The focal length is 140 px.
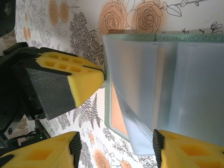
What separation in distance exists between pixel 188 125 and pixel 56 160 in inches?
3.39

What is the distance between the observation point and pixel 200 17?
84mm

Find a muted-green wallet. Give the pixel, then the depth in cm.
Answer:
[158, 38], 10.5 cm

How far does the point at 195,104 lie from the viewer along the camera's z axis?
93 mm

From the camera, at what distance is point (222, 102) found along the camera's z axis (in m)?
0.082

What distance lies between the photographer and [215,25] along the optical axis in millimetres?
79

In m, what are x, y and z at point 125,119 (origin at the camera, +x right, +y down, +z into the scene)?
(0.014, 0.037, 0.148)

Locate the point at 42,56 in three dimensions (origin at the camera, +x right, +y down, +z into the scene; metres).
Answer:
(-0.066, -0.026, 0.137)

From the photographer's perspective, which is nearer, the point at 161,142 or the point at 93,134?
the point at 161,142

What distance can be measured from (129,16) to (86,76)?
0.214 ft

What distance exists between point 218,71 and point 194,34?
0.027 metres

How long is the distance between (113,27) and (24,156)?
0.401 ft

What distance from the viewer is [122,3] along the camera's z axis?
0.411ft

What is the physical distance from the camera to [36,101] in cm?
14.1

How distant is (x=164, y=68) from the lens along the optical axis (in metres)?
0.104

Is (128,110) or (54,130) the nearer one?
(128,110)

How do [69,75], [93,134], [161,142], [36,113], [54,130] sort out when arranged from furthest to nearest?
[54,130] > [93,134] > [36,113] > [69,75] > [161,142]

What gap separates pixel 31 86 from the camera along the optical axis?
12.6cm
